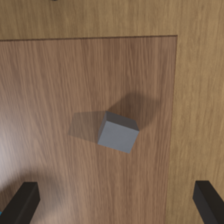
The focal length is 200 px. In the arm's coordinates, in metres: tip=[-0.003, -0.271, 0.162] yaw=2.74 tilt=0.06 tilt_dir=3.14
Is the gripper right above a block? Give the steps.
Block: pixel (117, 132)
Spot straight below the gripper: (110, 109)
Error right in the image ≈ 0.008 m
Error up in the image ≈ -0.015 m
Image right, in the arm's axes = (cos(yaw), sin(yaw)) = (cos(2.74), sin(2.74)) = (-0.920, 0.391)
Image up, in the arm's axes = (-sin(yaw), cos(yaw)) = (-0.391, -0.920)
Move = error right × image right + error up × image up = 0.008 × (-0.920, 0.391) + (-0.015) × (-0.391, -0.920) = (-0.001, 0.017) m
Goal = tip + move = (-0.003, -0.271) + (-0.001, 0.017) = (-0.004, -0.254) m
Length of the move = √((-0.001)² + 0.017²) = 0.017 m
Lined up (within 0.02 m)? 0.017 < 0.02, so yes
